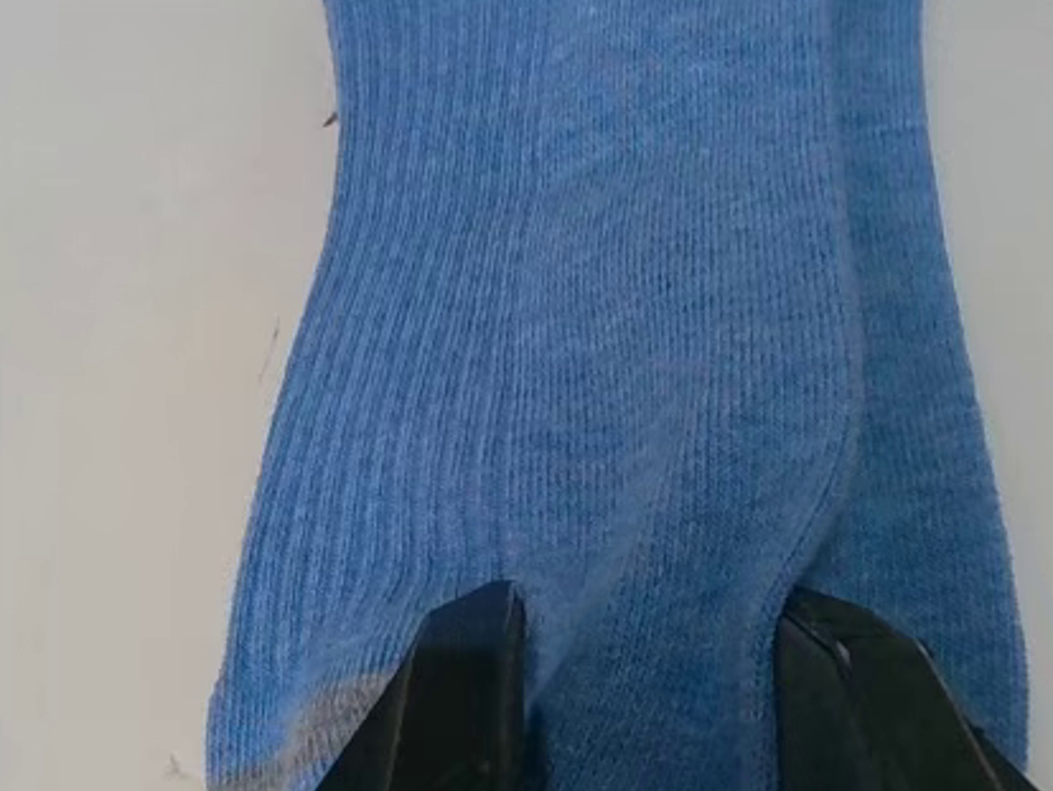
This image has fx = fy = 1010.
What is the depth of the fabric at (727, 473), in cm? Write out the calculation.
Real span: about 8.2 cm
Edges: (263, 473), (990, 473)
Span in pixels = 990 - 263 = 727 px
Distance = focal length * real span / span in pixels = 1010 * 8.2 / 727 = 11.4 cm
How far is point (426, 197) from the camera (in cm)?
13.8
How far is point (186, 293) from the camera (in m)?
0.172
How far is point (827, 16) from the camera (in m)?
0.128
